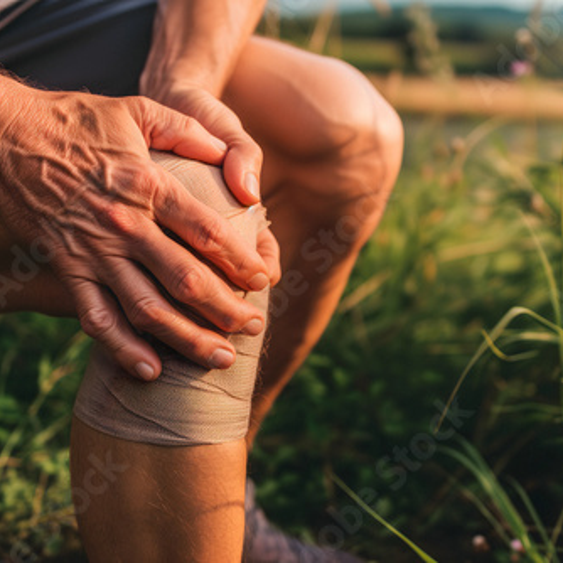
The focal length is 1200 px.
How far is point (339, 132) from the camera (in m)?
0.975
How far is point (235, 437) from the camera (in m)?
0.821
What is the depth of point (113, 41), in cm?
100.2
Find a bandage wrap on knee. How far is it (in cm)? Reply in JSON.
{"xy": [182, 380], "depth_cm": 79.9}
